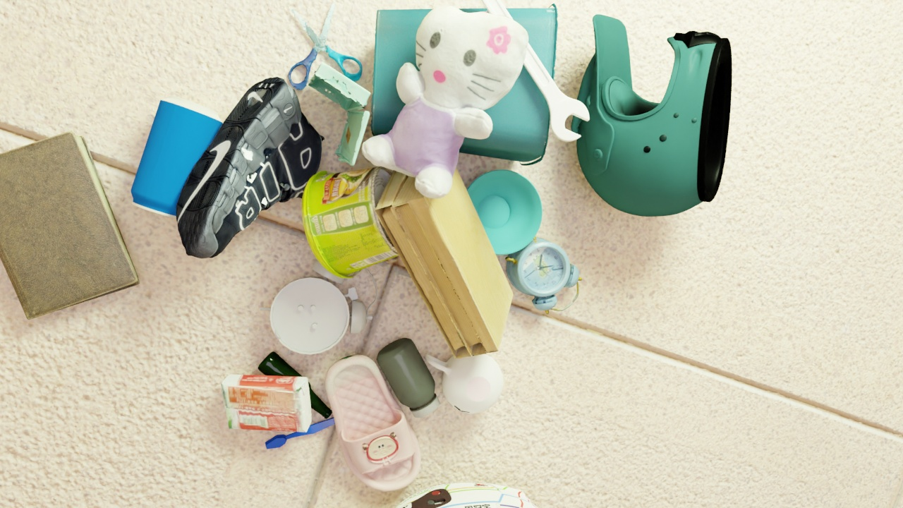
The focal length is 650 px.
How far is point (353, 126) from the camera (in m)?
0.777
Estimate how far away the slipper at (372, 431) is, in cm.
92.8
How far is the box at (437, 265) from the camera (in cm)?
85.6
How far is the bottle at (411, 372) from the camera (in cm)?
93.6
